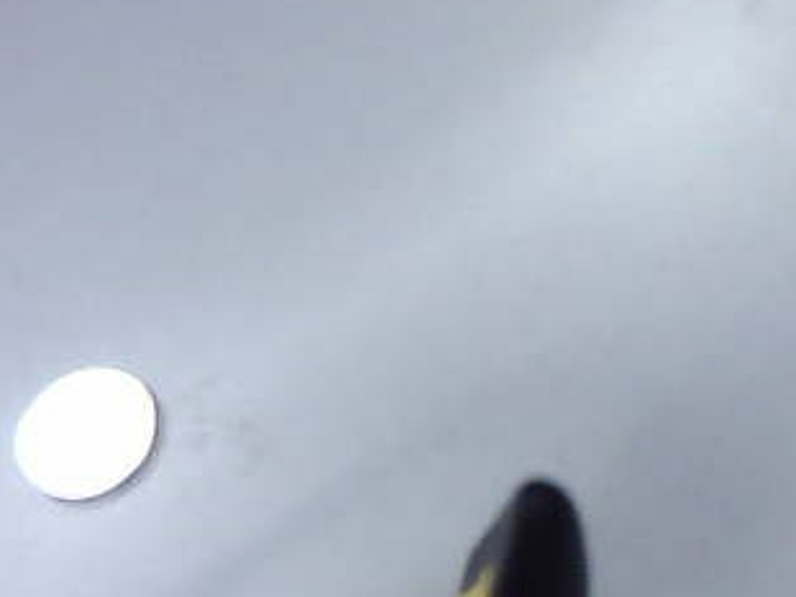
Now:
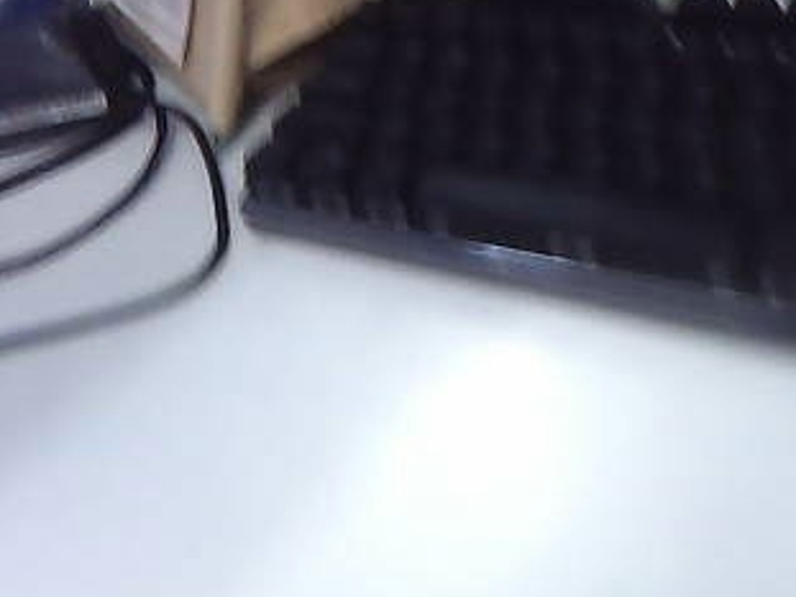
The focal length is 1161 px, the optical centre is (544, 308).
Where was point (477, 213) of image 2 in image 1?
out of view
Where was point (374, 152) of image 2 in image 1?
out of view
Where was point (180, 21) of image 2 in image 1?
out of view
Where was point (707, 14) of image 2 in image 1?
out of view
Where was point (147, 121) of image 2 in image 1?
out of view
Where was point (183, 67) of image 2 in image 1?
out of view
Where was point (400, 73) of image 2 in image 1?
out of view
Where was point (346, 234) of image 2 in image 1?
out of view
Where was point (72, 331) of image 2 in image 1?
out of view
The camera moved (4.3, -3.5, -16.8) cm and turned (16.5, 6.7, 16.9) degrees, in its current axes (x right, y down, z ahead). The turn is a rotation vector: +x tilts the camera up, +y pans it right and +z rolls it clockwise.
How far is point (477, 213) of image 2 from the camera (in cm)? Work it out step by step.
In image 1: out of view, so can't triangulate
Estimated depth ≈ 39.0 cm
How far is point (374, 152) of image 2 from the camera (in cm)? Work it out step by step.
In image 1: out of view, so can't triangulate
Estimated depth ≈ 41.3 cm
